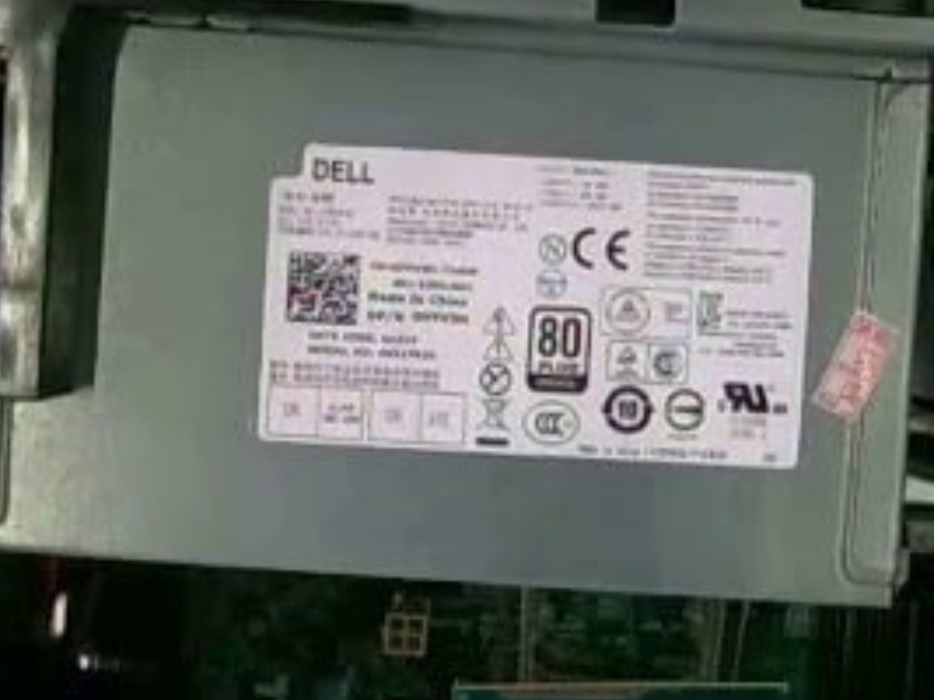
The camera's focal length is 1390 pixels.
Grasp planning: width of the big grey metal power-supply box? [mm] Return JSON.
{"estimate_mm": 76}
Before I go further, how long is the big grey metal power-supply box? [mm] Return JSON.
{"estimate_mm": 112}
